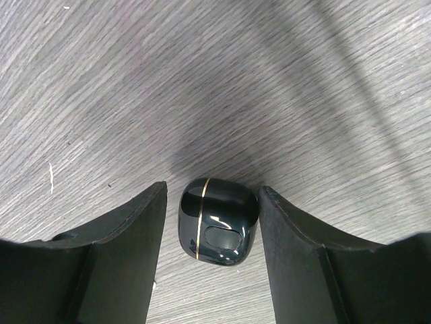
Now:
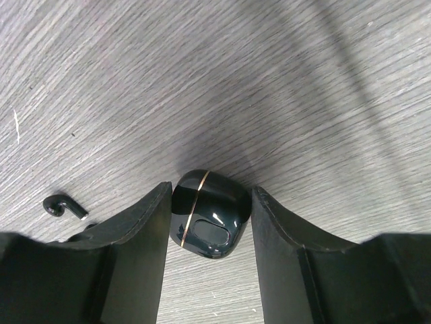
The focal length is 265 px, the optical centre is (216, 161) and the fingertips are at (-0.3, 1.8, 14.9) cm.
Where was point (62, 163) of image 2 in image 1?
[96, 212]
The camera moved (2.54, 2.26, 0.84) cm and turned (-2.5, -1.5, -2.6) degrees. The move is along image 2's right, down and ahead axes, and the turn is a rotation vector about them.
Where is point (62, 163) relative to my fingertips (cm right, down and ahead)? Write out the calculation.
Same point in image 1: (96, 212)
Lens distortion: small
Without the rotation = (96, 212) rotated by (2.5, 1.5, 2.6) degrees = (103, 194)
Disparity in x = 103 - 62 = 41 px
Pixels from centre = 103 - 216 = -113 px
Depth = (focal length * move right - pixels from centre * move ahead) / disparity = (265 * 2.54 - (-113) * 0.84) / 41 = (673.1 - (-94.92)) / 41 = 768.02 / 41 = 18.7 cm
Right of the camera = (x - centre x) * depth / focal length = (62 - 216) * 18.7 / 265 = -10.9 cm
Down from the camera = (y - centre y) * depth / focal length = (163 - 161) * 18.7 / 265 = 0.1 cm
Offset = (right, down, depth) - fingertips = (-10.9, 0.1, 18.7) - (-0.3, 1.8, 14.9) = (-10.6, -1.7, 3.8) cm
Between the fingers? no
